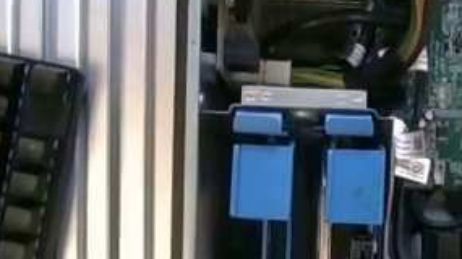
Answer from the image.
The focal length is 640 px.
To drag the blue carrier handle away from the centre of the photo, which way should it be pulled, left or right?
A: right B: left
A
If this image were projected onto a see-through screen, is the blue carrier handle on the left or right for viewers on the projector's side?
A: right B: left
A
